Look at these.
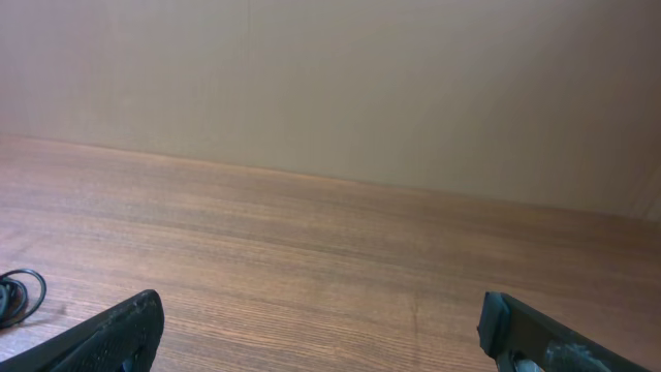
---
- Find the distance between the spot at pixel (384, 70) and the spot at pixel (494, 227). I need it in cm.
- approx 31 centimetres
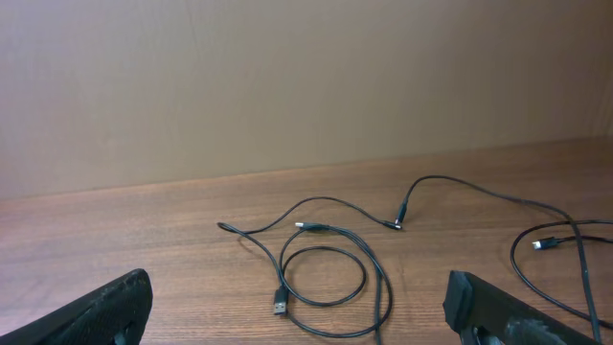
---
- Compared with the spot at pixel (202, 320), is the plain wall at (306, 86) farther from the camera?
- Yep.
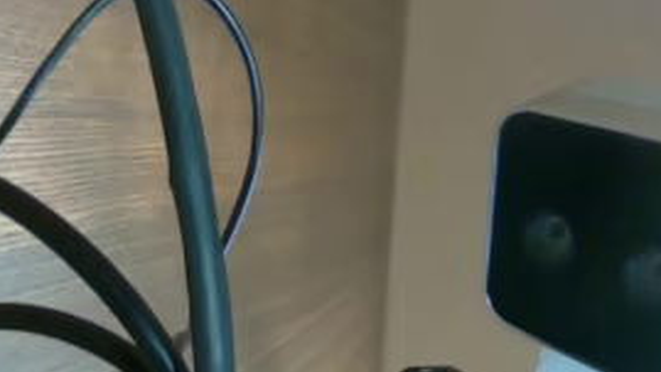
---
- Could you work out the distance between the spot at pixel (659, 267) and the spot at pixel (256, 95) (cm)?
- My estimate is 41 centimetres.
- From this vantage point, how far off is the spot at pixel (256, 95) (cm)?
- Estimated at 52 centimetres.
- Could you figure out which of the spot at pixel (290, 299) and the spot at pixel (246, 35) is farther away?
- That would be the spot at pixel (290, 299).
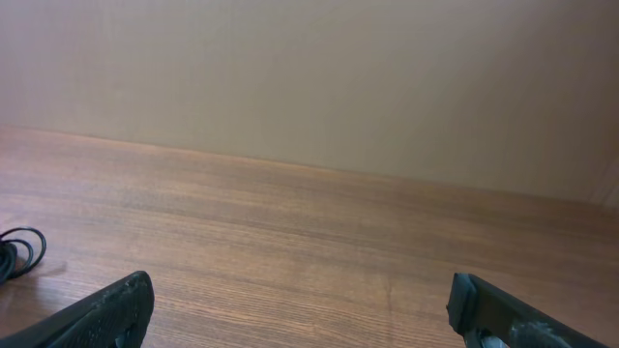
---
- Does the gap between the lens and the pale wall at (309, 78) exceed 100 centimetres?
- Nope.
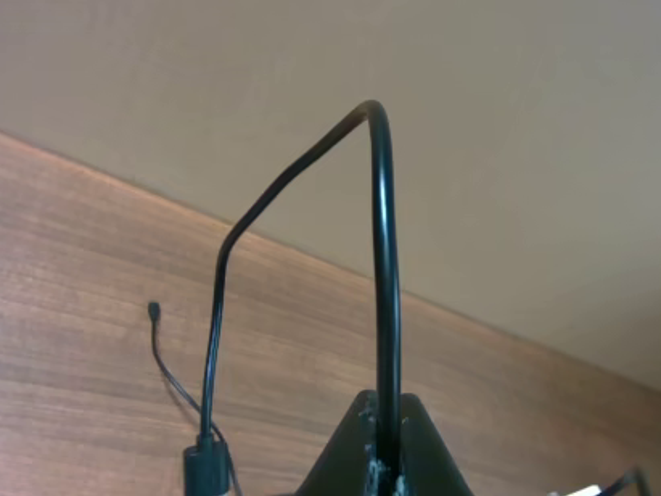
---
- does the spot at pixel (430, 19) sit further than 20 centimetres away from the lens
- Yep.
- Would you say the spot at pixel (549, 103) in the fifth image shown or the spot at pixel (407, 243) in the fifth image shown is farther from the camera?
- The spot at pixel (407, 243) in the fifth image shown is the more distant one.
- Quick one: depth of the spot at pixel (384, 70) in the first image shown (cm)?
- Roughly 55 centimetres from the viewpoint.
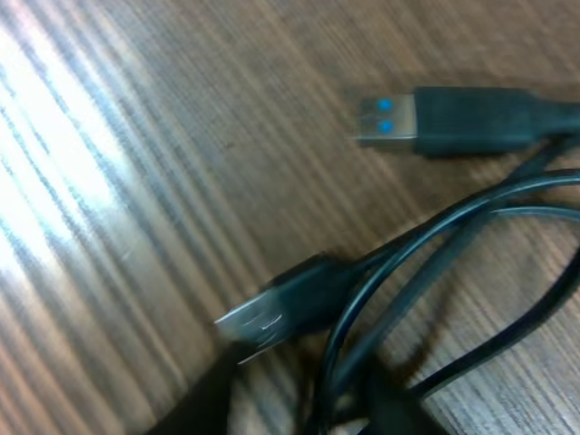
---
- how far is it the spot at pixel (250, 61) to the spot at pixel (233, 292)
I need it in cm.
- I'd say 6 centimetres.
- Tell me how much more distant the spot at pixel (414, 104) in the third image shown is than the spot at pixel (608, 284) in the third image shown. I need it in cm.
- Looks like 78 centimetres.
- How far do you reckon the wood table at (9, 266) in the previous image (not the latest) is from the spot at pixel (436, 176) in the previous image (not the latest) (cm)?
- 42 centimetres or so.
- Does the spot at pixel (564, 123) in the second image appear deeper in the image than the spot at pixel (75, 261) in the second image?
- Yep.
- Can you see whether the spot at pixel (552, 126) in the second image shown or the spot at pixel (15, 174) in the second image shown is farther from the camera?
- The spot at pixel (15, 174) in the second image shown is the farther one.
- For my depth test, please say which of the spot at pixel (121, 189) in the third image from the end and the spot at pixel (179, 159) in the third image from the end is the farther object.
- Farther: the spot at pixel (179, 159) in the third image from the end
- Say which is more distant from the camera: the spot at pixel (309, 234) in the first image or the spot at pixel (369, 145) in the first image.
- The spot at pixel (369, 145) in the first image is farther.
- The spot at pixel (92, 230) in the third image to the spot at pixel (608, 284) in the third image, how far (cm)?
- They're about 27 centimetres apart.
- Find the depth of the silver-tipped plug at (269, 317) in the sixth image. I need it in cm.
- I'd estimate 9 centimetres.
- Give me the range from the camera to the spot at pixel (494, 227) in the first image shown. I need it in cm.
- Somewhere near 52 centimetres.
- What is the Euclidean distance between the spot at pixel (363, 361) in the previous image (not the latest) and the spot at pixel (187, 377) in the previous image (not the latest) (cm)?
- 20 centimetres
